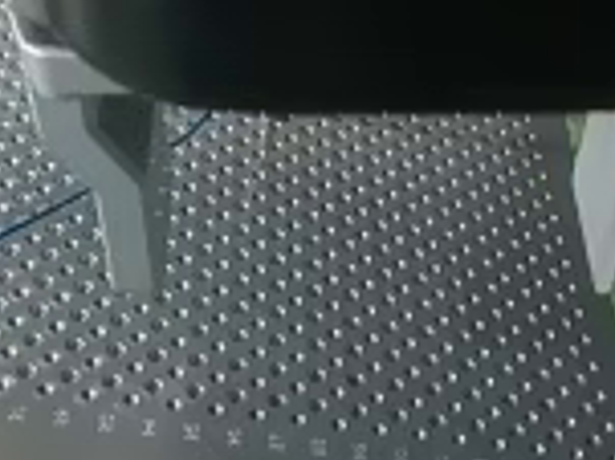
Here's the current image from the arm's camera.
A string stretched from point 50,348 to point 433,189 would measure 26.9 centimeters.
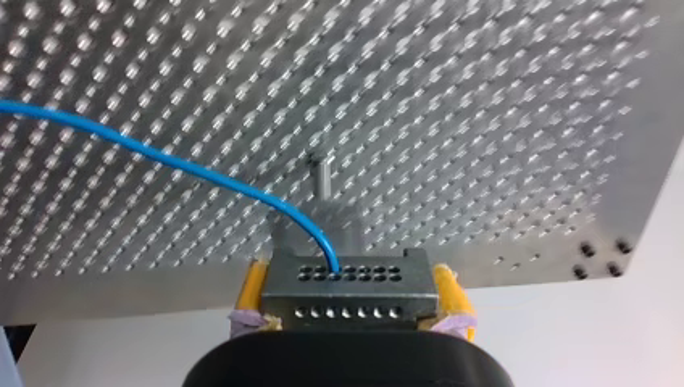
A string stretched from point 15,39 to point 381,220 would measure 25.2 centimeters.
